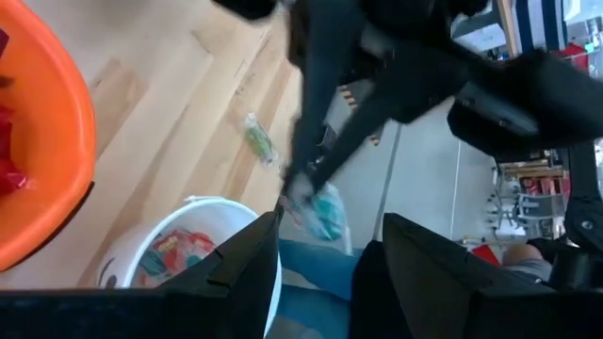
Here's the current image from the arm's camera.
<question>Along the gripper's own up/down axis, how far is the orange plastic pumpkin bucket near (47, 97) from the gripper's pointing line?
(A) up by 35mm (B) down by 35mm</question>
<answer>A</answer>
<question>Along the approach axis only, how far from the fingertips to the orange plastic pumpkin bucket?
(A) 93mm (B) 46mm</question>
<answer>A</answer>
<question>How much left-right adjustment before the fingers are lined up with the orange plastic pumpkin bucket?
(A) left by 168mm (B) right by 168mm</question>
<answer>A</answer>
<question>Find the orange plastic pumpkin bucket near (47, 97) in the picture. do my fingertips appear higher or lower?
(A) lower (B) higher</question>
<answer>A</answer>
